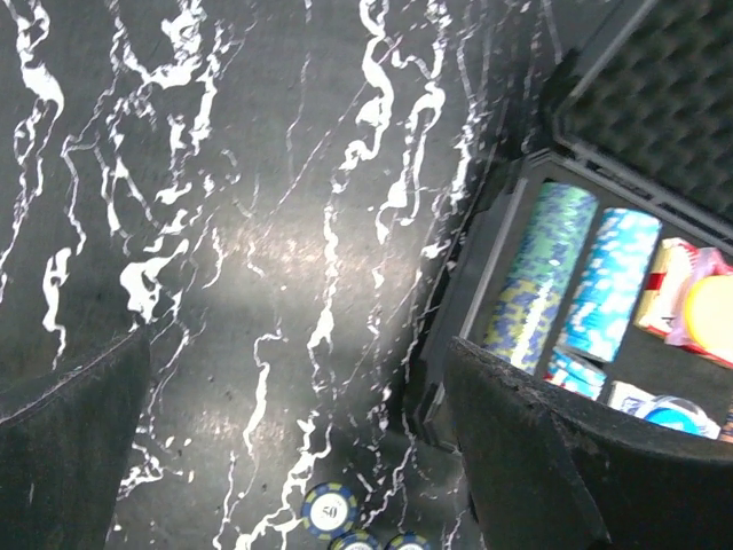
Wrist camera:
* **forward gap from the fingertips along the gripper's pointing direction to the blue disc near (x=331, y=509):** 17 mm
* **approach-axis distance from the gripper tips to the yellow disc near (x=718, y=312):** 108 mm
* **required lateral move for the blue disc near (x=331, y=509):** Right
* **the yellow disc near (x=718, y=312) side relative to gripper (left/right):** Right
